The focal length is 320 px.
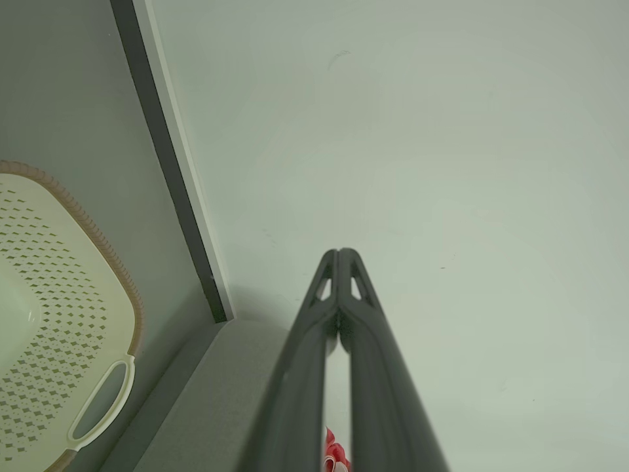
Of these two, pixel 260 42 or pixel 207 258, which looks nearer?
pixel 260 42

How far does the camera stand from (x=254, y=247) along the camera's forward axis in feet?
2.413

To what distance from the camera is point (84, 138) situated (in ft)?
1.665

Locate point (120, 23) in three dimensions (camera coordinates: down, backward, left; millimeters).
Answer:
(-325, -499, 297)

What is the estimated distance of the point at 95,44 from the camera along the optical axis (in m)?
0.506

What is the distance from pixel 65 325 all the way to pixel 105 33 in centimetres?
45.3

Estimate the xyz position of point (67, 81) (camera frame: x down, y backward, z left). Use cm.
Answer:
(-22.2, -47.0, 35.5)

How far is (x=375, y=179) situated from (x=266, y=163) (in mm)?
206

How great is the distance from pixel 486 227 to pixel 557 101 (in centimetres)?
21.1

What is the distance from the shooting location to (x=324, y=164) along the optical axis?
0.580m

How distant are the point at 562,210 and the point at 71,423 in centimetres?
73.5

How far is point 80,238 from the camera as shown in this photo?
0.380 m

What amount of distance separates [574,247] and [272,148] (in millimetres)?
558

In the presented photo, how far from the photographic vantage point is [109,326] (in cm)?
43.3

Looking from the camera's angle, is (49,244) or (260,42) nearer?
(49,244)

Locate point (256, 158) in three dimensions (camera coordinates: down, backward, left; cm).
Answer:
(-14.5, -61.5, 10.9)

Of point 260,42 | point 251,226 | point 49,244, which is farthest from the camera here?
point 251,226

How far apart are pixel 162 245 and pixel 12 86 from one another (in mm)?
366

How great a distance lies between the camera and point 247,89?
54.2cm

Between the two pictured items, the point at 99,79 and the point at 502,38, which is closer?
the point at 502,38

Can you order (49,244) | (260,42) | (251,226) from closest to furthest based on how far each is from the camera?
(49,244) < (260,42) < (251,226)

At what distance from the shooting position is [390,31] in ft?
1.457

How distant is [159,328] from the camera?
2.291ft
